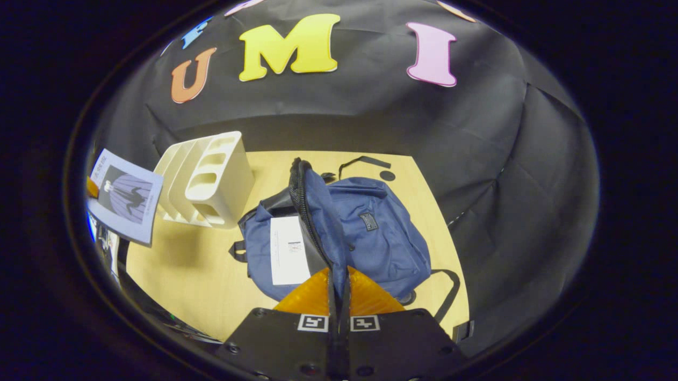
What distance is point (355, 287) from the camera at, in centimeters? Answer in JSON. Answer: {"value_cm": 10.1}
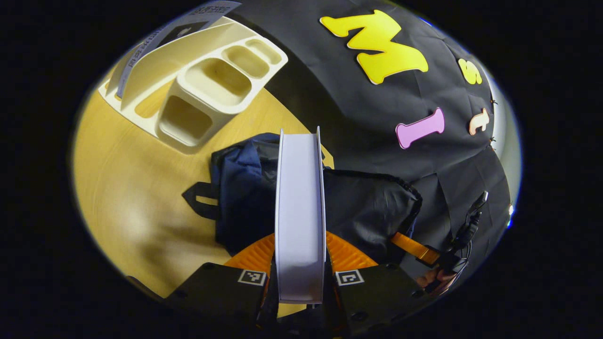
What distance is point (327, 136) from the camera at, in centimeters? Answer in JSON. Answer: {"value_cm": 64.5}
